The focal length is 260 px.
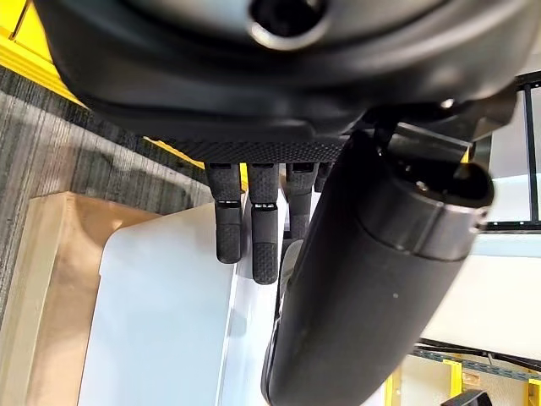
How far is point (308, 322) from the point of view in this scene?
0.247 ft

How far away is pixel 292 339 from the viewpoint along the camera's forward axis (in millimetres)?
81

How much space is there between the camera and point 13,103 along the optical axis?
398 mm

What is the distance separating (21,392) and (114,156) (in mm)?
398

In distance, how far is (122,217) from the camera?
0.40 metres

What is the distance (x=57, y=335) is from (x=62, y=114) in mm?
367

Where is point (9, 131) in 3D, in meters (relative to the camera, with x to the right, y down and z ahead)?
(-0.428, -0.128, 0.395)

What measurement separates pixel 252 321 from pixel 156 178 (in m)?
0.51

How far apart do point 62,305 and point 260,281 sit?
0.33 meters

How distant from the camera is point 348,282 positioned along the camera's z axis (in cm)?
6.5

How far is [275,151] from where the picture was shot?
0.08 meters

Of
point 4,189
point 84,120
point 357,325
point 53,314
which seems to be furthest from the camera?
point 84,120

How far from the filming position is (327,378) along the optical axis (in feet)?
0.26

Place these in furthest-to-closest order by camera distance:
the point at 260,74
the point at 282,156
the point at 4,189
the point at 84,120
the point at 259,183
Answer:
the point at 84,120 > the point at 4,189 > the point at 259,183 > the point at 282,156 > the point at 260,74

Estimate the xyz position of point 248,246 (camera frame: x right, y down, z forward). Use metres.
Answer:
(-0.026, 0.025, 0.194)

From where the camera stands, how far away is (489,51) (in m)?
0.04

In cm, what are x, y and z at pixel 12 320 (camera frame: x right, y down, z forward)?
(-40.1, 15.9, 37.3)

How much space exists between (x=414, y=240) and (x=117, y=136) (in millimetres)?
613

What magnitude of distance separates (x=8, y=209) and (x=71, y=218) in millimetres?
141

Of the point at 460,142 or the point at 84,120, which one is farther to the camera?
the point at 84,120

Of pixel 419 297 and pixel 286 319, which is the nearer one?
pixel 419 297

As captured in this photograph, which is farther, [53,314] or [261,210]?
[53,314]

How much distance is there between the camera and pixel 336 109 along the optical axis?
5.1 centimetres
